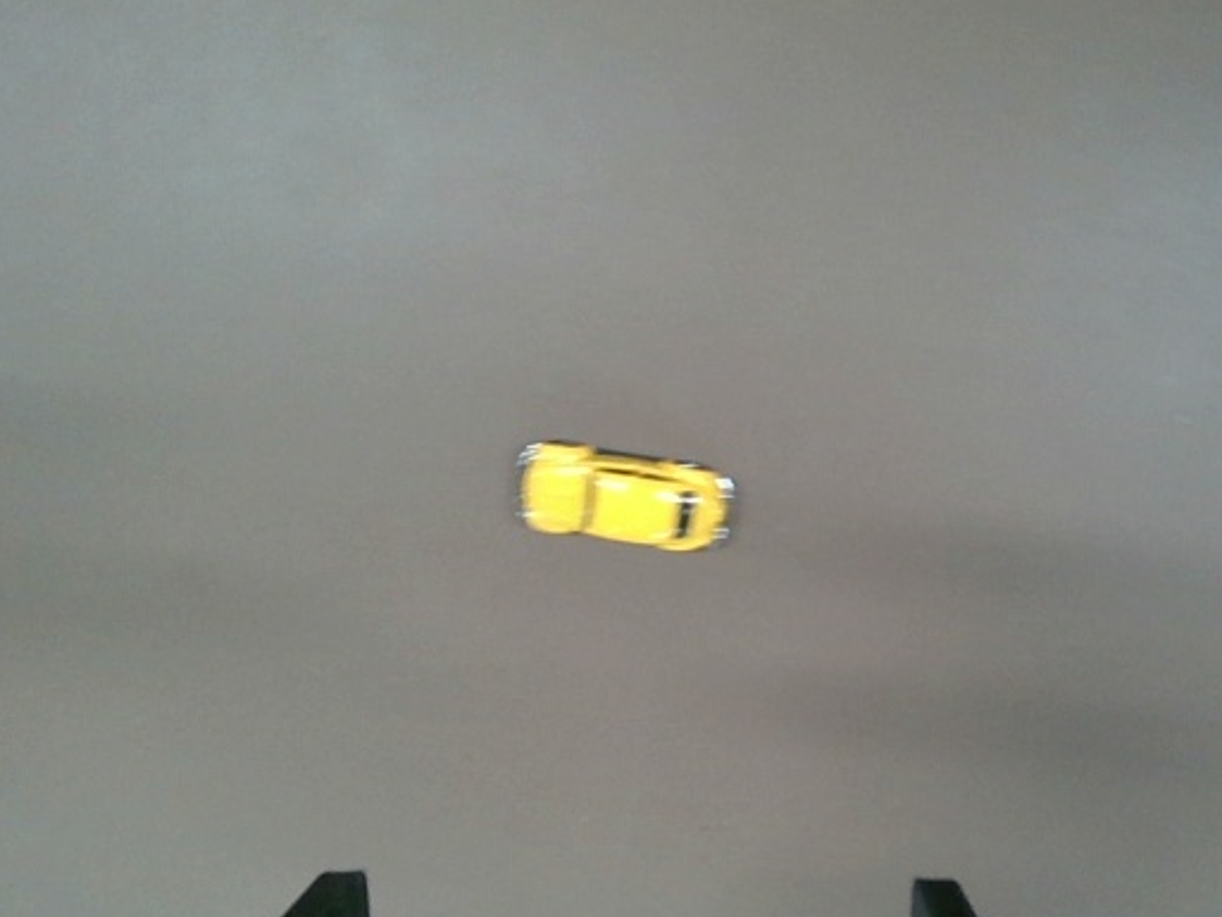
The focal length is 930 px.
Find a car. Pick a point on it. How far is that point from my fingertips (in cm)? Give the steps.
Where the fingertips would meet: pixel (648, 899), depth ≈ 16.4 cm
Car: pixel (577, 489), depth ≈ 47.6 cm
Ahead = object depth − fingertip depth = 47.6 − 16.4 = 31.2 cm
Right of the fingertips ≈ -5.7 cm
Down from the fingertips ≈ -9.8 cm
Straight-line distance = √(ahead² + right² + down²) = √(31.2² + (-5.7)² + (-9.8)²) = 33.2 cm
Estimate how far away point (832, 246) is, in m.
0.470
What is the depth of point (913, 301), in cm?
47.7
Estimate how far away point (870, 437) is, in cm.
49.6
